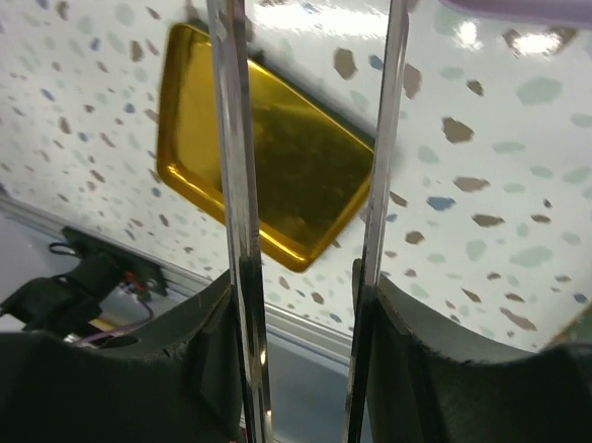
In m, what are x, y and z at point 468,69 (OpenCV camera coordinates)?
(0.091, -0.080, 0.206)

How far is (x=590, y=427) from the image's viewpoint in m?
0.031

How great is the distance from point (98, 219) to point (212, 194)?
0.266m

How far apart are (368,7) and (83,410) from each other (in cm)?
22.3

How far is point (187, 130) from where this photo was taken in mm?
346

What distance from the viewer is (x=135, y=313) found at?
749mm

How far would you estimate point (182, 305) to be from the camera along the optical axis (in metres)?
0.098

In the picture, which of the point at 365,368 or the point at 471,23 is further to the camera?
the point at 471,23

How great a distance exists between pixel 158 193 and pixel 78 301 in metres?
0.223

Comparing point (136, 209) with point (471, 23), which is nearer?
point (471, 23)

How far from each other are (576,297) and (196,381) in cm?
29.0

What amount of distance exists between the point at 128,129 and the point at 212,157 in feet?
0.327

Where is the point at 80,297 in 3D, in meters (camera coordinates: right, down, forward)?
(-0.292, 0.104, 0.545)

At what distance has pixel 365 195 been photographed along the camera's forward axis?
11.28 inches

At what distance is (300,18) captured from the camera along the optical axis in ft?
0.762

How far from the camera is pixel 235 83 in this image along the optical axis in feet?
0.294

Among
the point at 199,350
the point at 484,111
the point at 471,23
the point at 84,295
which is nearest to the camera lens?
the point at 199,350

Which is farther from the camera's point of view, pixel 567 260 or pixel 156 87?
pixel 156 87

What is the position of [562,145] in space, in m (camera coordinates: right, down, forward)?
(0.143, -0.041, 0.208)

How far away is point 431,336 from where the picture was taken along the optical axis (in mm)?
76

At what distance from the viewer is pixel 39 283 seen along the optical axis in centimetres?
53.3

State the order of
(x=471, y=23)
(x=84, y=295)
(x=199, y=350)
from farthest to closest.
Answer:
(x=84, y=295) > (x=471, y=23) > (x=199, y=350)
